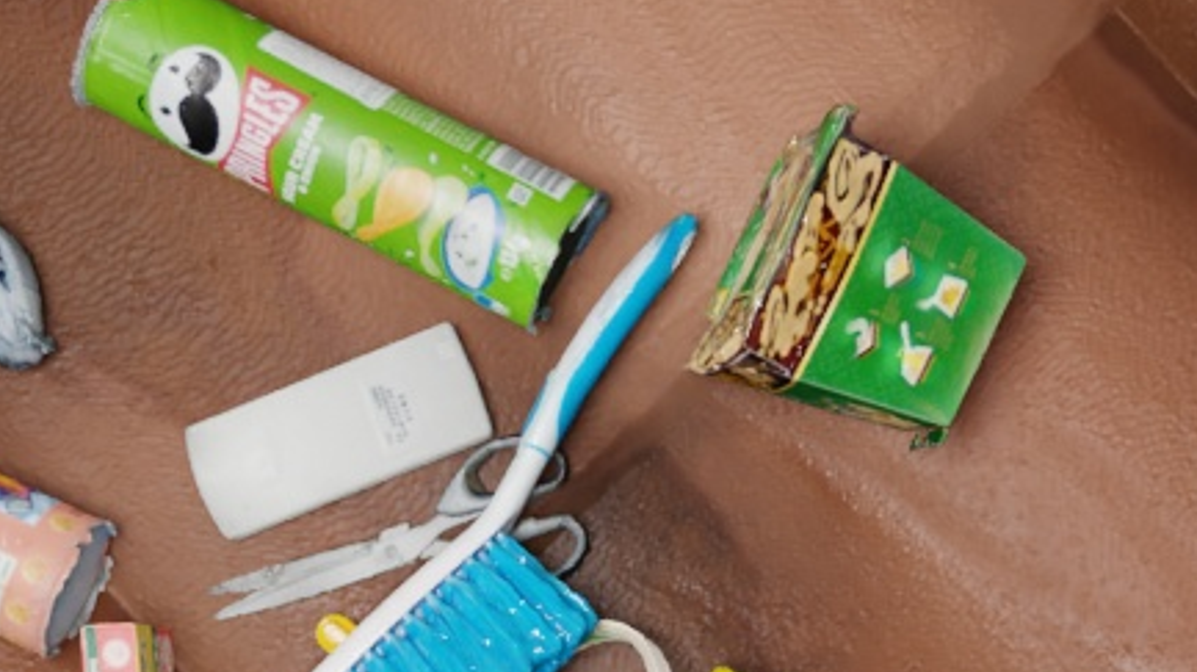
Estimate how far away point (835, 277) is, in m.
1.03
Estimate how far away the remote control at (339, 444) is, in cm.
114.9
